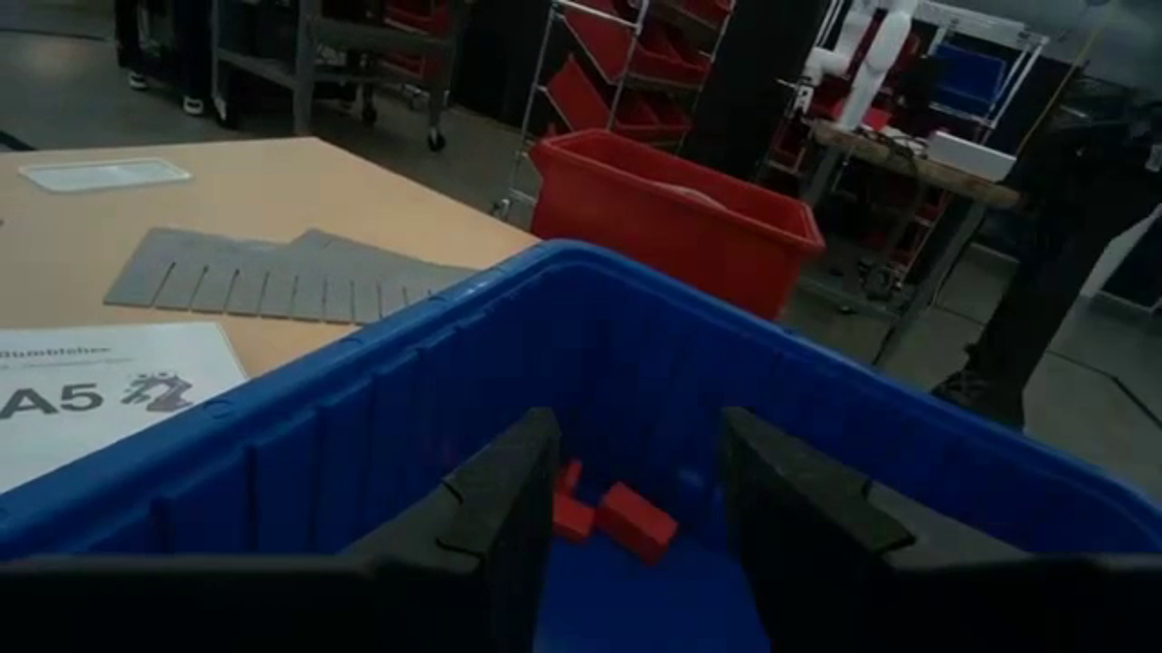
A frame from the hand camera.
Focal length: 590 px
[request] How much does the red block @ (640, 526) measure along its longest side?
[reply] Approximately 5.9 cm.
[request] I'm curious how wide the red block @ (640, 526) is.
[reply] Approximately 3.9 cm.
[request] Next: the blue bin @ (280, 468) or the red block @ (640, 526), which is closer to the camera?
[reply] The blue bin is closer to the camera.
